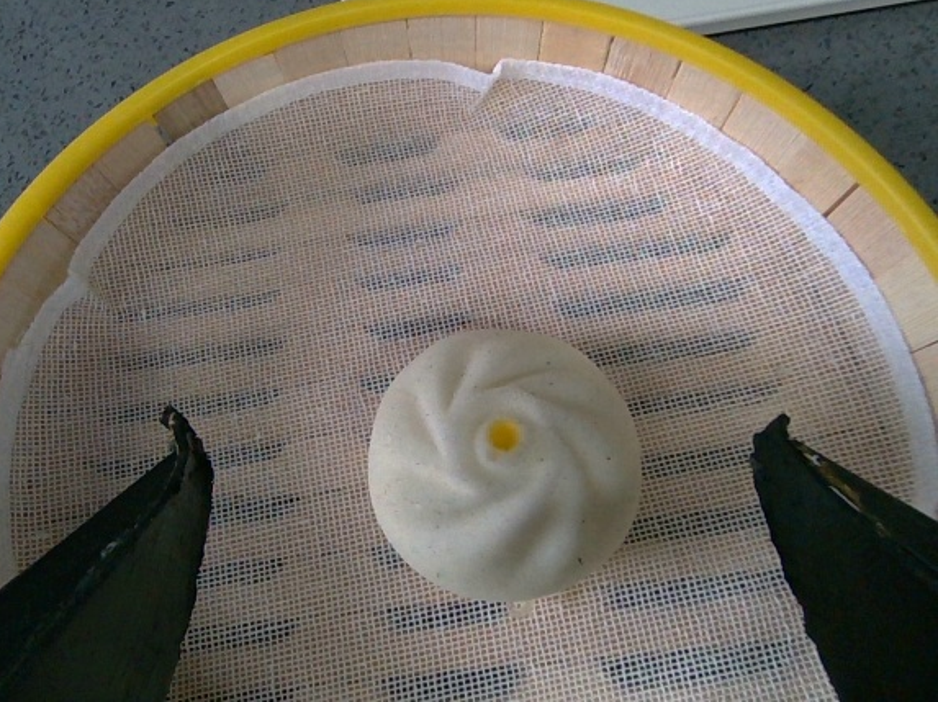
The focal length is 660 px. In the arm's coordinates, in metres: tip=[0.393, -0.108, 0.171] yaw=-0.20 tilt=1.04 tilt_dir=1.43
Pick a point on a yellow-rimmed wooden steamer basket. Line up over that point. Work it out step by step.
Yellow-rimmed wooden steamer basket: at (852, 195)
Going straight down, the gripper lands at: (469, 491)
Gap right in the picture ≈ 0.087 m
Gap up in the picture ≈ 0.065 m
Picture right, in the arm's axes = (cos(yaw), sin(yaw)) = (cos(-0.20), sin(-0.20)) = (0.980, -0.199)
Picture up, in the arm's axes = (-sin(yaw), cos(yaw)) = (0.199, 0.980)
Move = gap right × picture right + gap up × picture up = 0.087 × (0.980, -0.199) + 0.065 × (0.199, 0.980) = (0.098, 0.046) m
Target = tip + move = (0.393, -0.108) + (0.098, 0.046) = (0.491, -0.062) m
Distance to move = √(0.098² + 0.046²) = 0.108 m
Lined up to begin with (within 0.02 m)? 0.108 ≥ 0.02, so no
